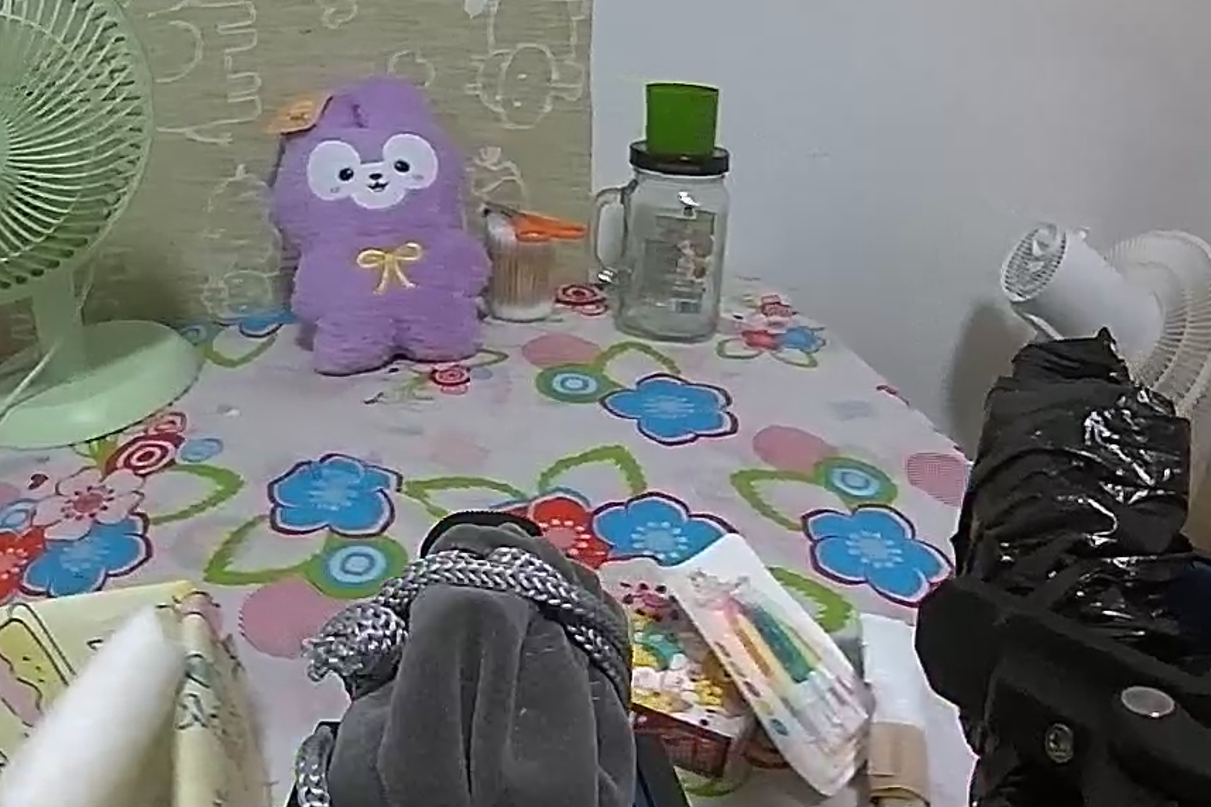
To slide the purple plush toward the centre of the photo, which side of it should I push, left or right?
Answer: Left
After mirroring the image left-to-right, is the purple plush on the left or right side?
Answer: Right
